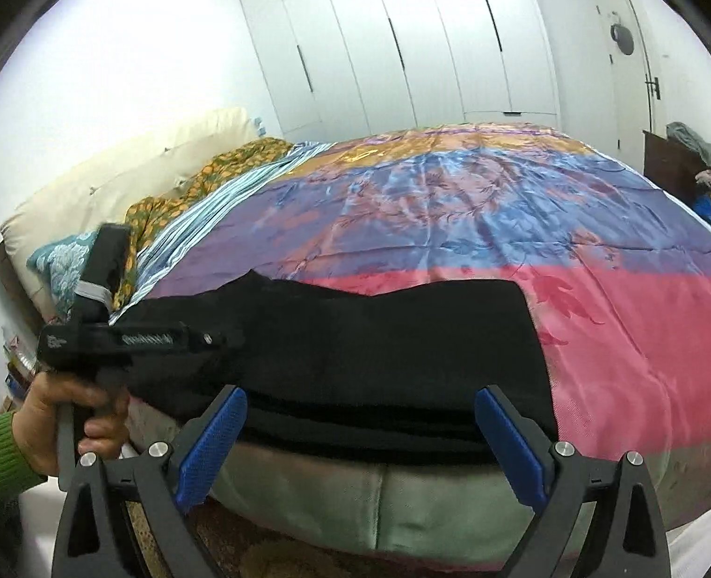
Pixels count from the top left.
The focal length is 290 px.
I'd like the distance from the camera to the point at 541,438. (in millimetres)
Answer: 66 mm
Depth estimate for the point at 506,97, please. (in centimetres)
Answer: 162.1 cm
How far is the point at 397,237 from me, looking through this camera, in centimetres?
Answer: 43.7 cm
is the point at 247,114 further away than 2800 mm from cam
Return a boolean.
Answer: False
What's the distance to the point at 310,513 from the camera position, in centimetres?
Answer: 15.5 cm
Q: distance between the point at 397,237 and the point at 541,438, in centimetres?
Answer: 39.2 cm
